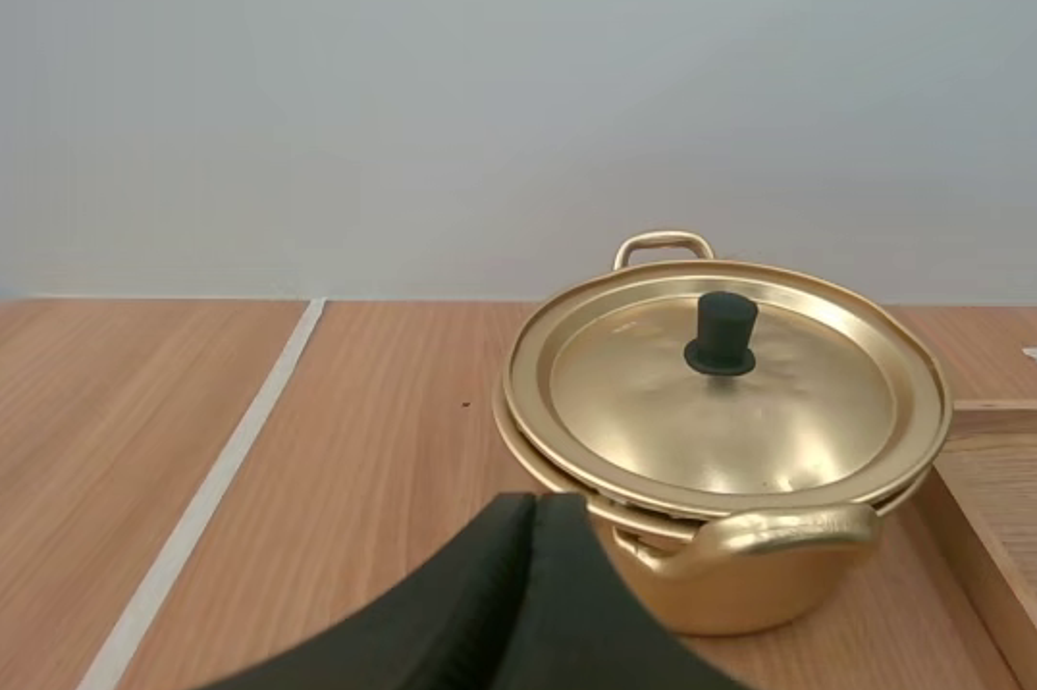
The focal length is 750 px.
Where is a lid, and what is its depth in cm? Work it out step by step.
Location: (704, 388)
Endpoints: (529, 321), (928, 464)
Span in pixels = sqrt((928 - 529)^2 + (464 - 321)^2) = 424 px
Real span ≈ 16.3 cm
Distance = focal length * real span / span in pixels = 750 * 16.3 / 424 = 28.8 cm
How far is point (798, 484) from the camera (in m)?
0.238
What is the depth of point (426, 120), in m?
0.428
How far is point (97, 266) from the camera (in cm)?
46.1
